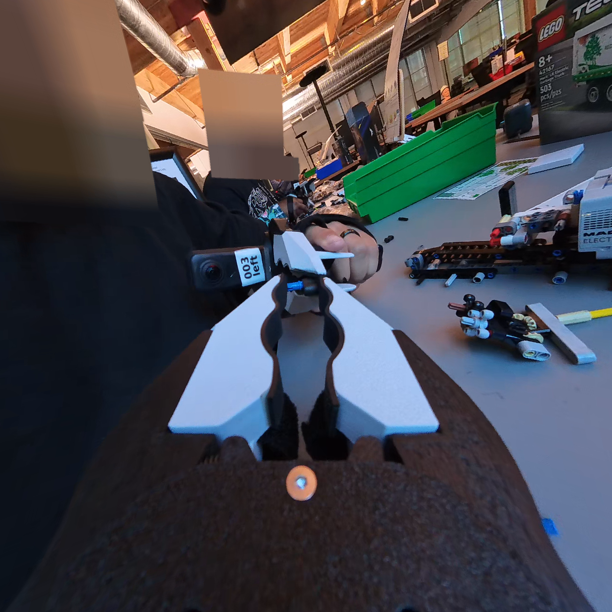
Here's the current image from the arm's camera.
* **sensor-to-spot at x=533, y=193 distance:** 33.8 centimetres
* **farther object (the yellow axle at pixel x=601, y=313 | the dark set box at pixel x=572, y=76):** the dark set box
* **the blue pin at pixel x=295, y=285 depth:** 15.4 centimetres
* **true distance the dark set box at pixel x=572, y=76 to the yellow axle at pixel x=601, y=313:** 47.7 centimetres
